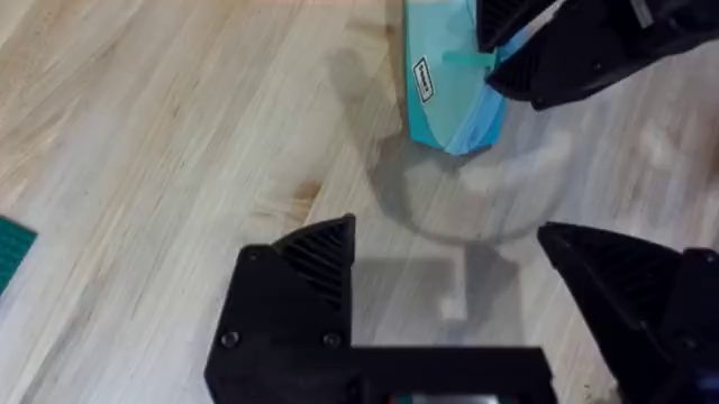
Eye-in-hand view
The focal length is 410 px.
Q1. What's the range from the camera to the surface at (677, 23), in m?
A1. 0.165m

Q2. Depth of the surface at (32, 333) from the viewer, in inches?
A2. 12.8in

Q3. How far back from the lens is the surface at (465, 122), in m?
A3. 0.303m

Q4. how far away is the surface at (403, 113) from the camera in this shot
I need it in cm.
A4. 36.9cm

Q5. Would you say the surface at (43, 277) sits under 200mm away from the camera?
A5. No

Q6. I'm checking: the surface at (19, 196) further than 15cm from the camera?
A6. Yes

